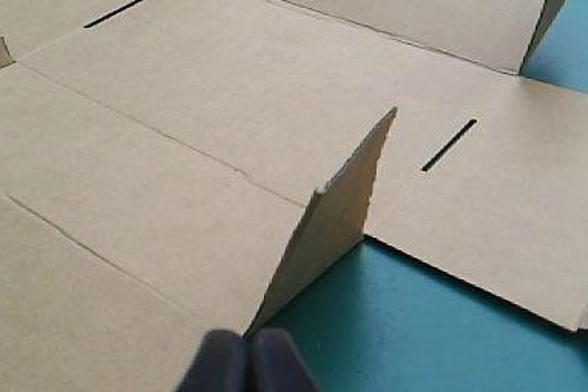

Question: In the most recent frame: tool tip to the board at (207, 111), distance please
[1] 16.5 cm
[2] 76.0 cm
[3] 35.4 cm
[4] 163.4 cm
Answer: [3]

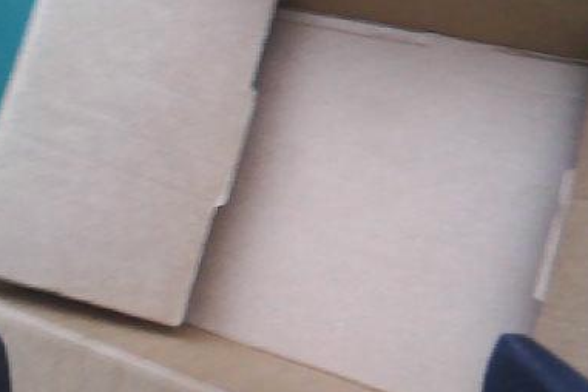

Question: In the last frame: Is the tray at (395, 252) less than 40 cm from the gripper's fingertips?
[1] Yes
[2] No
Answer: [1]

